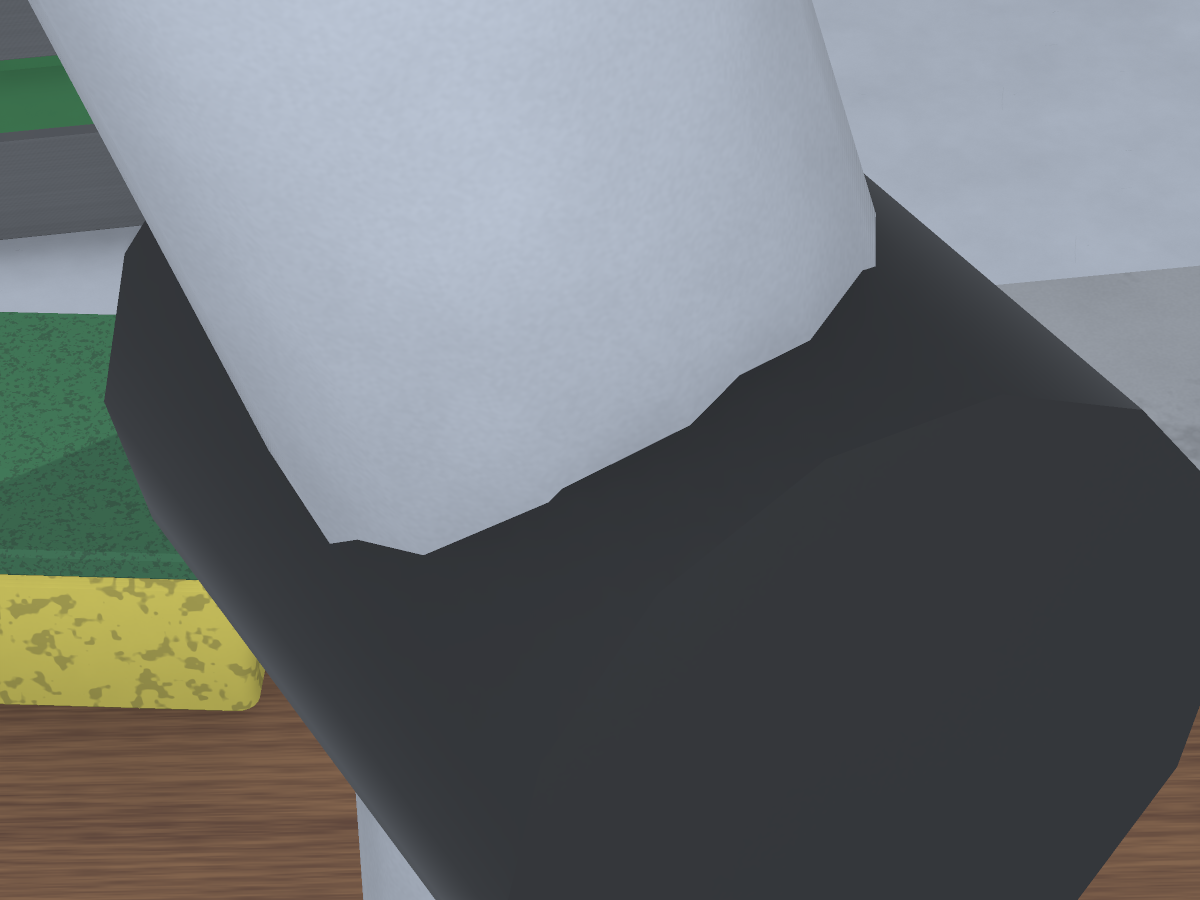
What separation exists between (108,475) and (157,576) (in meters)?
0.03

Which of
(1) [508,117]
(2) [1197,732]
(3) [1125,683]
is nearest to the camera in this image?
(1) [508,117]

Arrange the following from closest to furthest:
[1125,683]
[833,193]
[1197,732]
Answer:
[833,193] < [1125,683] < [1197,732]

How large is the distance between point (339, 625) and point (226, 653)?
0.830 feet

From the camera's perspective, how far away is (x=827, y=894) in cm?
32.9

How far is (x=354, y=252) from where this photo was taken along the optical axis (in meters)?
0.28

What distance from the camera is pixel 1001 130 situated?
6.666 ft

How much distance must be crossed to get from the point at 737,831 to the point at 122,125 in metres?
0.09

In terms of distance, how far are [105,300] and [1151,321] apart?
127.6 centimetres

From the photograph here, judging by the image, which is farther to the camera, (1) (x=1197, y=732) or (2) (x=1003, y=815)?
(1) (x=1197, y=732)

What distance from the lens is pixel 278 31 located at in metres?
0.26

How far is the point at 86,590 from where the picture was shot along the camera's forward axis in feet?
1.86

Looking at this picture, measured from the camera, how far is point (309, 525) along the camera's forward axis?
328 millimetres

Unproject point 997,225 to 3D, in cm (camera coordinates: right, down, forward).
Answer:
(24.5, -13.8, 194.7)

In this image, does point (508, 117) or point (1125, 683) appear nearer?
point (508, 117)

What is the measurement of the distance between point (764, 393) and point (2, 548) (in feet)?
0.96

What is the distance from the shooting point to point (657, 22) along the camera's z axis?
273mm

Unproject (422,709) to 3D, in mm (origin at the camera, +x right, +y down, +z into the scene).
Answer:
(-18, 26, 312)

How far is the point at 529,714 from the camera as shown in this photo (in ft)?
0.97

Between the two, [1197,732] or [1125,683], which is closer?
[1125,683]

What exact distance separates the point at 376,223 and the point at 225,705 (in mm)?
317

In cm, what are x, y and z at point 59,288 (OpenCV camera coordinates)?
(-32.5, -9.7, 189.7)

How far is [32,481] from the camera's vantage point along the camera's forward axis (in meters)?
0.58
